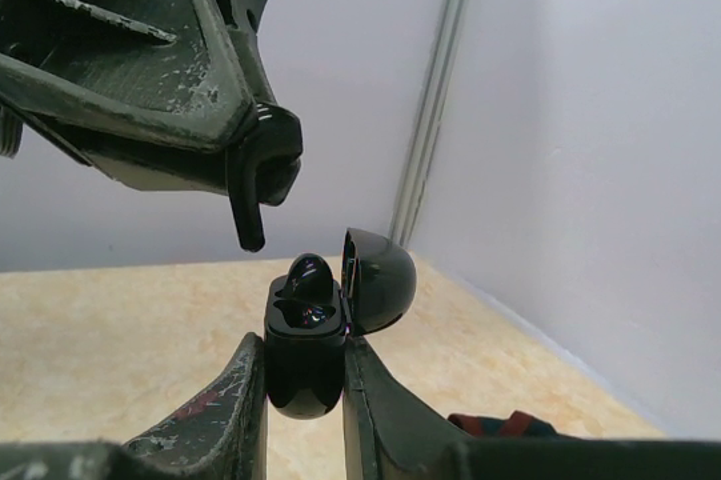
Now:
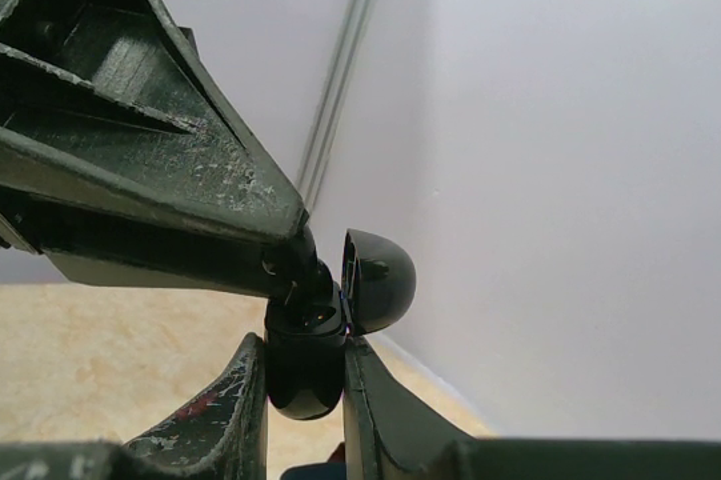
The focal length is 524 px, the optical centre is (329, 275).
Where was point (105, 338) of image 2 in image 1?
[225, 311]
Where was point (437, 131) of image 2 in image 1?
[557, 81]
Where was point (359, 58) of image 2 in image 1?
[468, 12]
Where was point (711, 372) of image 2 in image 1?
out of view
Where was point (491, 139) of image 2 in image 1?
[620, 82]
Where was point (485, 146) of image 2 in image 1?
[613, 91]
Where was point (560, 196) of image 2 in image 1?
[708, 140]
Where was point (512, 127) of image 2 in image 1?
[646, 65]
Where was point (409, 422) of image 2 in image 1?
on the gripper
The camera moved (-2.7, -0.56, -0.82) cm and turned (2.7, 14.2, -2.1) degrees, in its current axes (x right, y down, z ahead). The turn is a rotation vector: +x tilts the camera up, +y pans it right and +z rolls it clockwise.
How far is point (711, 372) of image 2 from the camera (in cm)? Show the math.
Same point in image 1: out of view, so can't triangulate
Depth ~ 53.1 cm
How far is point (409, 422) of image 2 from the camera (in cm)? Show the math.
Same point in image 1: it moves with the camera, so can't triangulate
Depth ~ 8.6 cm
